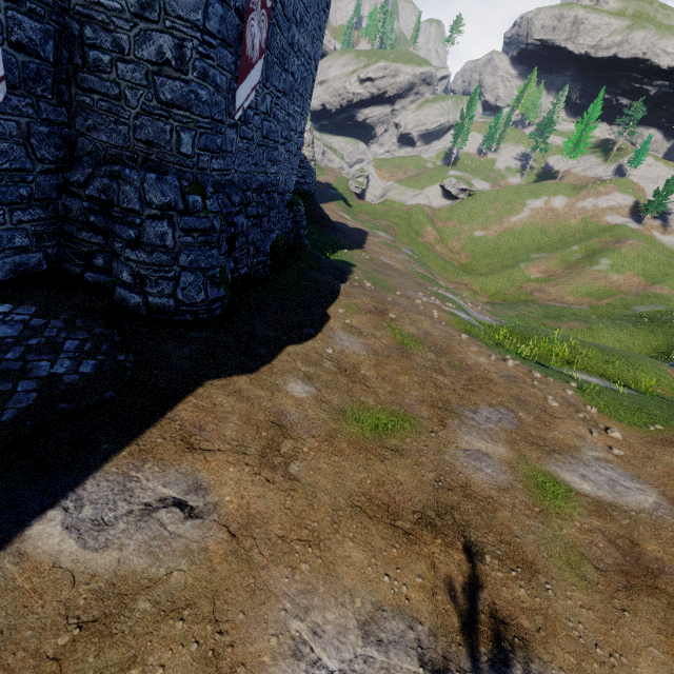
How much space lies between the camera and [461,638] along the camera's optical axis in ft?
12.0

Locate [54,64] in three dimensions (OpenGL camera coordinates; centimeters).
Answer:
(-552, 531, -657)

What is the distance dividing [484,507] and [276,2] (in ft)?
41.3

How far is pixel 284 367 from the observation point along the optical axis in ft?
23.2

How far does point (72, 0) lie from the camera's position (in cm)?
637

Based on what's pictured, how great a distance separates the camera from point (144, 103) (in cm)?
694

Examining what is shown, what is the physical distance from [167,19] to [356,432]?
8411mm

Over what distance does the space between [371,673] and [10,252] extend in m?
9.28

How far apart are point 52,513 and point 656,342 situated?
46125 millimetres

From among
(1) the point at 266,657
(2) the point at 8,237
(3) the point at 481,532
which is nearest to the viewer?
(1) the point at 266,657

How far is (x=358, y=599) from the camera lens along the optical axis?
3662 mm

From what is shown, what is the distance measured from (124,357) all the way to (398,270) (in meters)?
23.1

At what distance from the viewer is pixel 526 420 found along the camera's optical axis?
312 inches

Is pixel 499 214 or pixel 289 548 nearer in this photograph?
pixel 289 548

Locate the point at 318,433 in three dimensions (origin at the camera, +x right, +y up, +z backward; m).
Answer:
(-0.31, -1.63, -5.70)

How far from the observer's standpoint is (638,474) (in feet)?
23.2

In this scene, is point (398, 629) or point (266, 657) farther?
point (398, 629)

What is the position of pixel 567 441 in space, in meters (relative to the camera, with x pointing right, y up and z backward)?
(5.18, -2.36, -7.59)

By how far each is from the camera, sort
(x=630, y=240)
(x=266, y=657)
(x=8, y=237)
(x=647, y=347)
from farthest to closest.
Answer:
(x=630, y=240) > (x=647, y=347) > (x=8, y=237) > (x=266, y=657)

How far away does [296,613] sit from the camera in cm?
335

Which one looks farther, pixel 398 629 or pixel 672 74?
pixel 672 74

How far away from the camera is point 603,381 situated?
13.2m

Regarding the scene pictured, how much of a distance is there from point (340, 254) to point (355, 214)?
118ft
